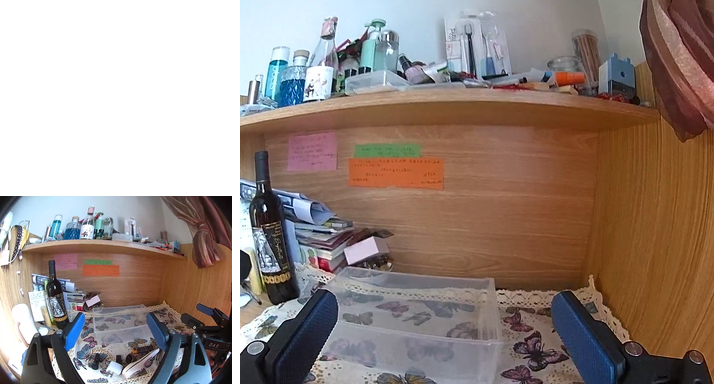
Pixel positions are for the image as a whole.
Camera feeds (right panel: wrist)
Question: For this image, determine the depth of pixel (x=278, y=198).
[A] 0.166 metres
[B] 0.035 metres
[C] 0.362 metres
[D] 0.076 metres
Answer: [C] 0.362 metres

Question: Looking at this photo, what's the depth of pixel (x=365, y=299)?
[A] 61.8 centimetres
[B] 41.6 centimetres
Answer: [B] 41.6 centimetres

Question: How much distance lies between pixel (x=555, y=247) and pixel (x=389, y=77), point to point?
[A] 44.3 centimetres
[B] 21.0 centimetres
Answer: [A] 44.3 centimetres

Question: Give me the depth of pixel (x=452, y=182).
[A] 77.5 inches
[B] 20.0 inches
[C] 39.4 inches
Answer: [B] 20.0 inches

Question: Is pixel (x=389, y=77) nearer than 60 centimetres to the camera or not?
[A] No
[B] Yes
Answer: [B] Yes

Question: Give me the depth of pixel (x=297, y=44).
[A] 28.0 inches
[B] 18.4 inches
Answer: [B] 18.4 inches

